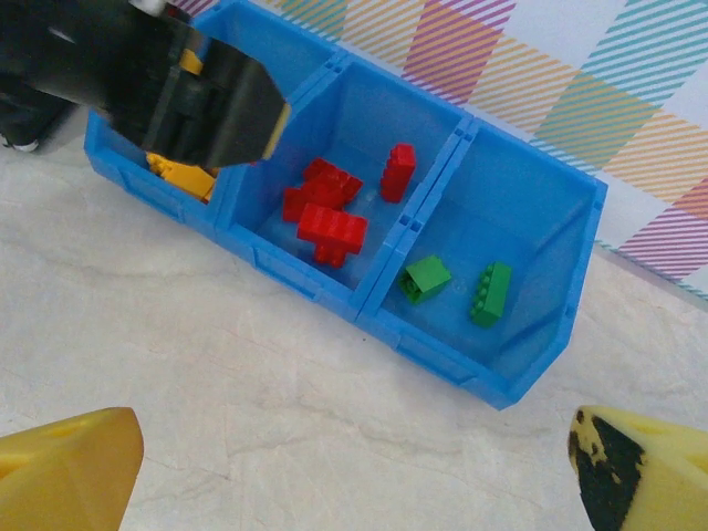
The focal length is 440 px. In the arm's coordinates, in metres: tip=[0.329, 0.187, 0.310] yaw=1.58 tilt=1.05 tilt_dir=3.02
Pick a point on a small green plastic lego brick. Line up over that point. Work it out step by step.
Small green plastic lego brick: at (424, 279)
Where the gripper would land: (274, 516)
Gap right in the image ≈ 0.129 m
Gap up in the image ≈ 0.205 m
Image right, in the arm's axes = (cos(yaw), sin(yaw)) = (cos(1.58), sin(1.58)) = (-0.009, 1.000)
Image up, in the arm's axes = (-sin(yaw), cos(yaw)) = (-1.000, -0.009)
Move = gap right * image right + gap up * image up = 0.129 * (-0.009, 1.000) + 0.205 * (-1.000, -0.009) = (-0.206, 0.127) m
New position = tip + move = (0.329, 0.187) + (-0.206, 0.127) = (0.123, 0.314) m
Length of the move = sqrt((-0.206)^2 + 0.127^2) = 0.242 m
Lined up already (within 0.02 m)? 0.242 >= 0.02, so no
